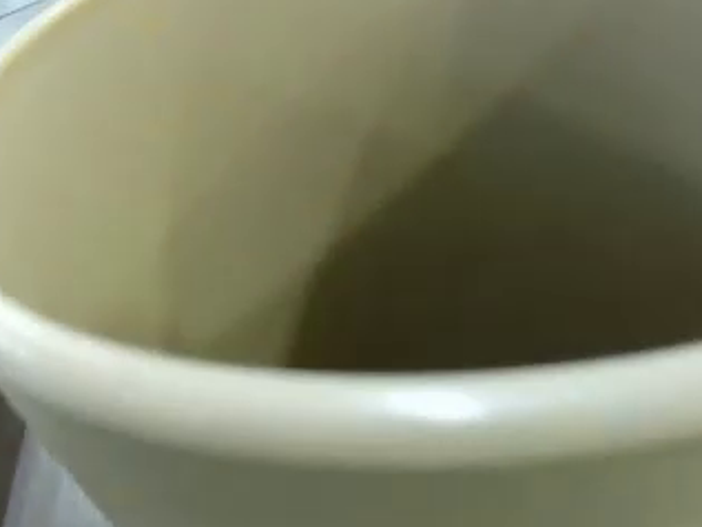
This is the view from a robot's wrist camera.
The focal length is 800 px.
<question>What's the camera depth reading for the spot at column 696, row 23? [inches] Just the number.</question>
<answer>3.6</answer>
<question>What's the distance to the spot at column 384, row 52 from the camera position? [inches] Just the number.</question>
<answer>4.3</answer>
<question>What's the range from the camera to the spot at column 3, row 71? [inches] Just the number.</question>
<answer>3.1</answer>
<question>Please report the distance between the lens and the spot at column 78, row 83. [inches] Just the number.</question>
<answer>3.4</answer>
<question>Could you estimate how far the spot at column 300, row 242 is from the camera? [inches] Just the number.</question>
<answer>4.6</answer>
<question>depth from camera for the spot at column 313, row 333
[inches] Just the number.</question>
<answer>4.9</answer>
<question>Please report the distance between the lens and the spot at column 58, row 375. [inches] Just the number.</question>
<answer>1.7</answer>
